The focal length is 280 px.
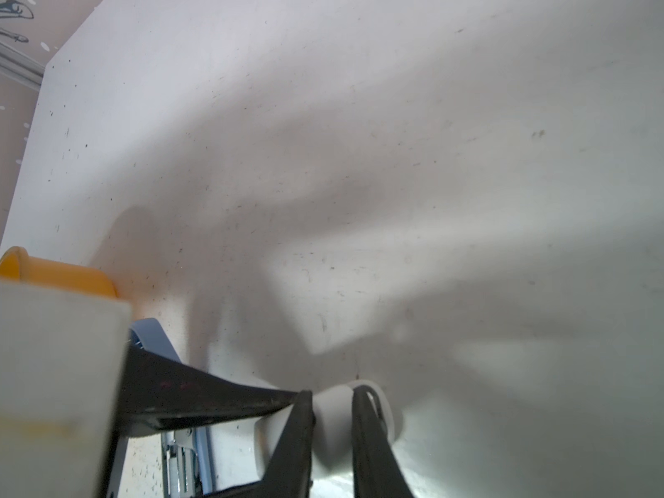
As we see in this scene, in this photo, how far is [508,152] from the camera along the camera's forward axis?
0.11 meters

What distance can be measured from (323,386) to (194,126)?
219mm

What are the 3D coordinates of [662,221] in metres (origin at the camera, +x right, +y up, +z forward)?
(0.103, 0.008, 0.087)

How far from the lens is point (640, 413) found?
84mm

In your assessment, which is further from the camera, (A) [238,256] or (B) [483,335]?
(A) [238,256]

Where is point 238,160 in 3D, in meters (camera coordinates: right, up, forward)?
(-0.067, 0.059, 0.198)

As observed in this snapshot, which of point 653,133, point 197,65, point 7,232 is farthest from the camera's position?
point 7,232

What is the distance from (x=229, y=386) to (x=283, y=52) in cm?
19.6

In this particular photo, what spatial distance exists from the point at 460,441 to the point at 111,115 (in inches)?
17.84

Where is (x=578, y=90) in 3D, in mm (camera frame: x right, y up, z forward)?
(92, 55, 103)

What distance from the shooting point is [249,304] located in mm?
171

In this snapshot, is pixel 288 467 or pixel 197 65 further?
pixel 197 65

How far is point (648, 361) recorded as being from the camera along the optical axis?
0.277 feet

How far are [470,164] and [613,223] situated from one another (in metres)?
0.05

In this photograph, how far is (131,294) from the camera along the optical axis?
0.24 meters

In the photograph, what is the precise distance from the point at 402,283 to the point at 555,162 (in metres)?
0.07

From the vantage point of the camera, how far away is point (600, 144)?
97 mm

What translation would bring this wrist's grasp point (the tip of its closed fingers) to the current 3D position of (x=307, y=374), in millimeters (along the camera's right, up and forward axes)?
(-12, -11, 48)

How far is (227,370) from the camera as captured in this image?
0.564 feet

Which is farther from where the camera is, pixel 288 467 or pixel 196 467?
pixel 196 467

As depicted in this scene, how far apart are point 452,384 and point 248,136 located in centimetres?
18.5

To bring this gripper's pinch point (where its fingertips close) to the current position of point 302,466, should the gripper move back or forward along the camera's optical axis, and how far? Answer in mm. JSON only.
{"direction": "back", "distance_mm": 29}

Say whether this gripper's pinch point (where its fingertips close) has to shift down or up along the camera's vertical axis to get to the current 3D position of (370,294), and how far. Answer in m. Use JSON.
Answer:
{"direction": "up", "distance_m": 0.029}

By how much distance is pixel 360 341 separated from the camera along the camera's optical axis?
0.13 m

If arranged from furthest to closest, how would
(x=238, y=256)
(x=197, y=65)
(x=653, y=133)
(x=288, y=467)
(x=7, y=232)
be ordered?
(x=7, y=232), (x=197, y=65), (x=238, y=256), (x=653, y=133), (x=288, y=467)

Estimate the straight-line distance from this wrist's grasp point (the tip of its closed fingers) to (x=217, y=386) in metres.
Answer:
0.04

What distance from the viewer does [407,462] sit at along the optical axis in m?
0.11
